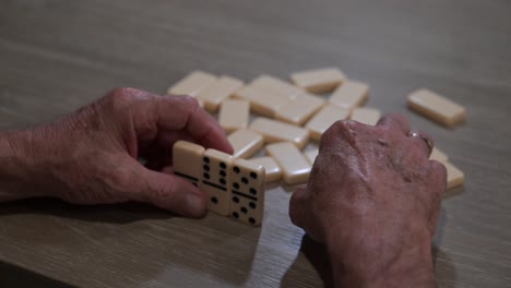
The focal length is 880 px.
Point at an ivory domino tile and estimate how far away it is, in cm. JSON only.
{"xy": [247, 192], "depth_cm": 63.8}
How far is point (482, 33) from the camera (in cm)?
94.5
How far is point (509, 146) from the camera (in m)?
0.751
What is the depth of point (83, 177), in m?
0.637
